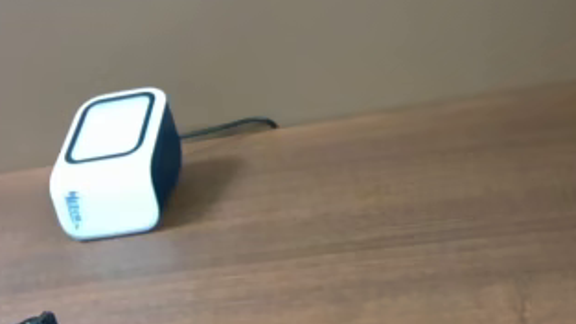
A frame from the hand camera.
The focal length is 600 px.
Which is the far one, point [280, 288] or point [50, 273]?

point [50, 273]

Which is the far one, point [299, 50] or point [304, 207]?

point [299, 50]

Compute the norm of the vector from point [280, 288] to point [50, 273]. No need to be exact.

8 inches

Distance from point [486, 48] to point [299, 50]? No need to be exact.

8 inches

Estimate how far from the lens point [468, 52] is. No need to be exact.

23 inches

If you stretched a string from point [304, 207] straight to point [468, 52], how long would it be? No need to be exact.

10 inches

